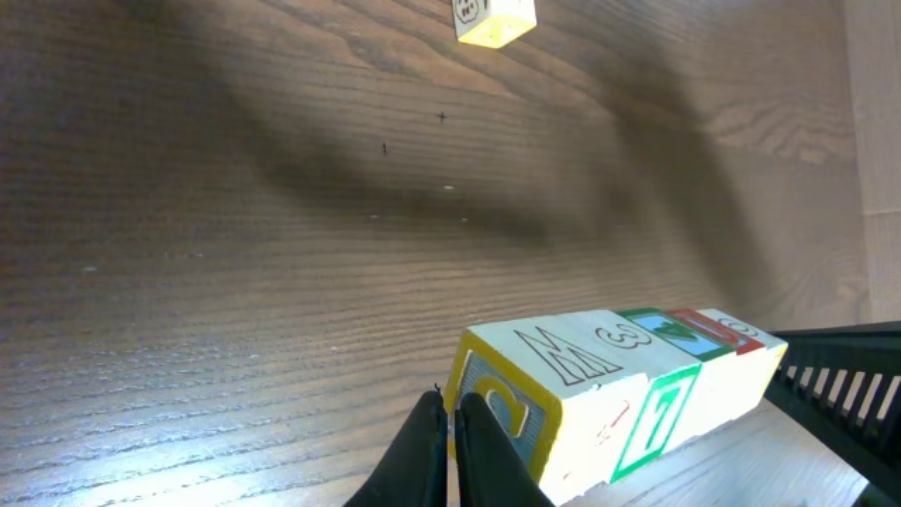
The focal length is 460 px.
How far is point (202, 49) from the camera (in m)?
0.16
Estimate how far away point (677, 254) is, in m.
0.36
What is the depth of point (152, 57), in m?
0.15
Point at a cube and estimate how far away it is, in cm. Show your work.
Position in the image: (493, 21)
Edge pixels: (455, 23), (535, 23)
Span in the image = 535 - 455 = 80 px
True span ≈ 4.1 cm
Depth = focal length · true span / span in the image = 460 · 4.1 / 80 = 23.6 cm
